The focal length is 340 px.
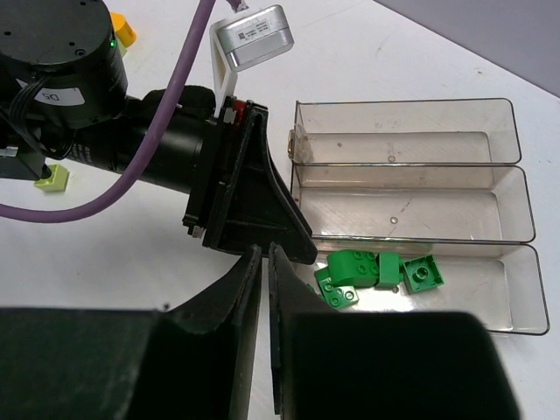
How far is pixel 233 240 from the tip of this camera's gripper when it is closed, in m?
0.105

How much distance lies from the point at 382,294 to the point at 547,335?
15.5 centimetres

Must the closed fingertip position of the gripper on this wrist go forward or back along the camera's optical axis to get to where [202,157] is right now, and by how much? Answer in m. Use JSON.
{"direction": "forward", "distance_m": 0.071}

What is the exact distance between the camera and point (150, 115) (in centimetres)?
22.6

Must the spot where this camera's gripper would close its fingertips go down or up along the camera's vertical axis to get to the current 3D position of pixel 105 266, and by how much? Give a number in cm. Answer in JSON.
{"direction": "down", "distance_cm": 4.8}

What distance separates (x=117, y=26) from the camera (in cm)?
53.1

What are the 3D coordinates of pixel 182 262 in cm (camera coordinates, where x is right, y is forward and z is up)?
(-11.8, 41.3, -5.6)

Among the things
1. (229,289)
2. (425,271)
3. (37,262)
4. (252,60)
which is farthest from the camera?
(37,262)

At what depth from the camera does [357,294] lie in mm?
366

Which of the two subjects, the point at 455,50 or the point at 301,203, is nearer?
the point at 301,203

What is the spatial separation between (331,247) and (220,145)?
7.25 inches

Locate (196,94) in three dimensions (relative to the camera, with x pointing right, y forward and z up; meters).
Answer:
(-0.059, 0.241, 0.085)

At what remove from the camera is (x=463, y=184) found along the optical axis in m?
0.377

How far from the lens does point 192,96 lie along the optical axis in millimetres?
240

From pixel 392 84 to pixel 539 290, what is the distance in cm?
29.6

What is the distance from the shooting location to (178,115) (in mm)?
234

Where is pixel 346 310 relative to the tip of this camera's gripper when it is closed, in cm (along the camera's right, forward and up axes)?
(2.2, -6.9, -0.6)

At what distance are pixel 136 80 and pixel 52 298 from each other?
13.22 inches

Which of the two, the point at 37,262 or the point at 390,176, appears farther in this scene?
the point at 37,262

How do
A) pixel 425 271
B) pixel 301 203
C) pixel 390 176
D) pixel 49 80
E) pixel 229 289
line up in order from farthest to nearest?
pixel 301 203
pixel 390 176
pixel 425 271
pixel 49 80
pixel 229 289

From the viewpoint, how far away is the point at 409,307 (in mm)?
356

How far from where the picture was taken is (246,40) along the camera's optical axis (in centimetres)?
20.3

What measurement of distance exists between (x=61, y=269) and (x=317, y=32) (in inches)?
18.97

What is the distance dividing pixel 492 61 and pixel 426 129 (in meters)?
0.145

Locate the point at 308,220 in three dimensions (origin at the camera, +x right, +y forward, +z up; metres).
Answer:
(0.033, 0.406, -0.006)

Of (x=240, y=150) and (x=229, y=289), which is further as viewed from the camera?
(x=240, y=150)

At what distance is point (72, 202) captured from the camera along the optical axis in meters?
0.469
